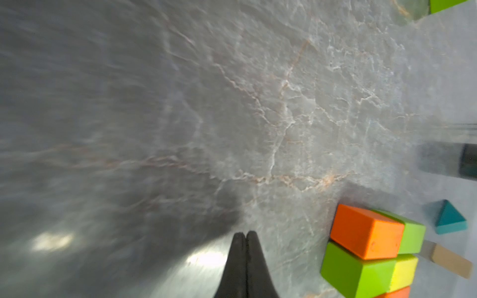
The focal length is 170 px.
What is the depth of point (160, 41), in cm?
7.6
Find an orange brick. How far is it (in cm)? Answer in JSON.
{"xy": [365, 232], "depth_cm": 12.8}
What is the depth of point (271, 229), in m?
0.12
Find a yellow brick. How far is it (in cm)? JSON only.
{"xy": [405, 268], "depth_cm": 16.5}
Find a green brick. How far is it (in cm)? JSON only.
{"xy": [360, 278], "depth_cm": 12.6}
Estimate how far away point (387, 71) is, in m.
0.17
